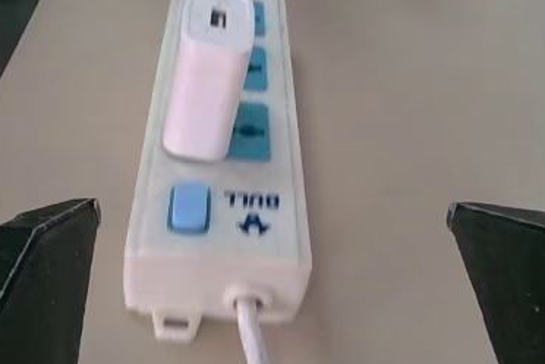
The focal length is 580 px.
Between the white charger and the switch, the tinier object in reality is the switch.
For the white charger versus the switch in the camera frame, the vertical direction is up.
